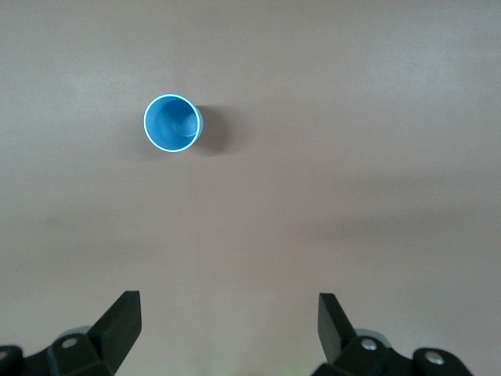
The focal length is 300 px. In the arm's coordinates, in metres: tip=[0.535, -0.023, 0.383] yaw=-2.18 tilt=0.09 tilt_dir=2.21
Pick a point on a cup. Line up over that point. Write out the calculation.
Cup: pixel (173, 119)
Where the gripper would land: (250, 180)
Gap right in the picture: about -0.128 m
Gap up in the picture: about 0.107 m
Picture right, in the arm's axes = (cos(yaw), sin(yaw)) = (cos(-2.18), sin(-2.18)) = (-0.572, -0.820)
Picture up, in the arm's axes = (-sin(yaw), cos(yaw)) = (0.820, -0.572)
Move = gap right * picture right + gap up * picture up = -0.128 * (-0.572, -0.820) + 0.107 * (0.820, -0.572) = (0.161, 0.044) m
Goal = tip + move = (0.535, -0.023) + (0.161, 0.044) = (0.696, 0.021) m
Length of the move = sqrt(0.161^2 + 0.044^2) = 0.167 m
Lined up already (within 0.02 m)? 0.167 >= 0.02, so no
